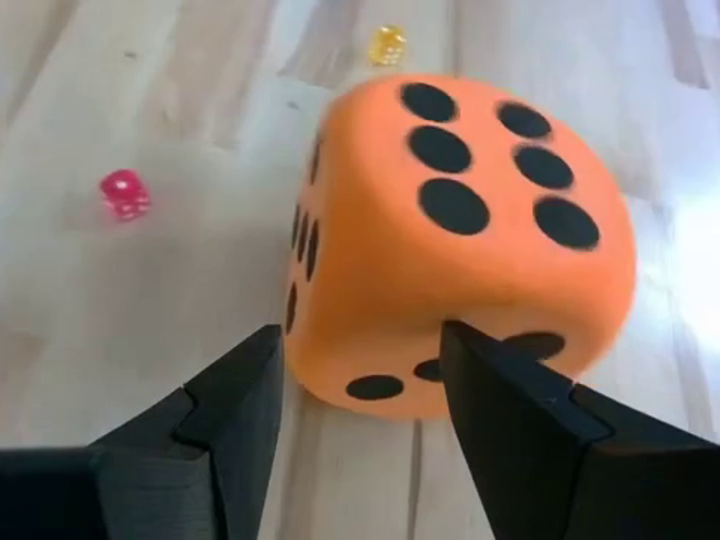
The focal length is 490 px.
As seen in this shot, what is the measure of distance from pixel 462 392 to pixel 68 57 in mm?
214

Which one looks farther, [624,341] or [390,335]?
[624,341]

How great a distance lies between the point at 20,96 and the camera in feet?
0.617

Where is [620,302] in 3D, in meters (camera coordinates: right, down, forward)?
(0.060, 0.007, 0.117)

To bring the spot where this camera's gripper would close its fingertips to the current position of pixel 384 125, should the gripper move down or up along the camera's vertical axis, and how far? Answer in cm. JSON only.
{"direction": "up", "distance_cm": 5.3}

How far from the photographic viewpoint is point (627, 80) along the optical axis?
29.4 centimetres

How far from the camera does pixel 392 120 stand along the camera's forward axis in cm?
12.0

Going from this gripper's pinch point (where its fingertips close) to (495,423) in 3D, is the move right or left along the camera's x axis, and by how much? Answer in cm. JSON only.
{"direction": "right", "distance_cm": 2.0}

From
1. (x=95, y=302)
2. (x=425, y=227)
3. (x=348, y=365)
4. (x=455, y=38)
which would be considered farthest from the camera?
(x=455, y=38)

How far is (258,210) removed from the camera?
19.6 centimetres

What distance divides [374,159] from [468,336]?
44mm

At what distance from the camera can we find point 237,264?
18.5cm

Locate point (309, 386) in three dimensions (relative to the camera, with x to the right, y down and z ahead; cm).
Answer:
(-1.4, 3.3, 13.8)

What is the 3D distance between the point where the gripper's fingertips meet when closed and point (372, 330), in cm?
0.5

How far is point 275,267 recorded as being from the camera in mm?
189

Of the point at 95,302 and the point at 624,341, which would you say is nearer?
the point at 95,302

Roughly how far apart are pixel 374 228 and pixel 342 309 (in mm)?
20

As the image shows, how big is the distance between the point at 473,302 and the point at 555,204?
0.035 m

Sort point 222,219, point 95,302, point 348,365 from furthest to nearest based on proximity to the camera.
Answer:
1. point 222,219
2. point 95,302
3. point 348,365

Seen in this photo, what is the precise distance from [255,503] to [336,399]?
6.5cm

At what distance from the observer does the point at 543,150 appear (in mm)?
131

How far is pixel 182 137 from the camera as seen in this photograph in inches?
7.90

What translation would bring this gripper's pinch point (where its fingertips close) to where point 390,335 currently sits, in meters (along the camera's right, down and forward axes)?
(0.004, -0.003, 0.005)

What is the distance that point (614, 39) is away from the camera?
1.007 feet

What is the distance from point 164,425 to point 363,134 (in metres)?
0.078

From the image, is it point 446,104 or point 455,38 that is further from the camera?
point 455,38

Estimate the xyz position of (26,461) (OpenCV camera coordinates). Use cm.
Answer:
(-2.4, 1.4, 3.3)
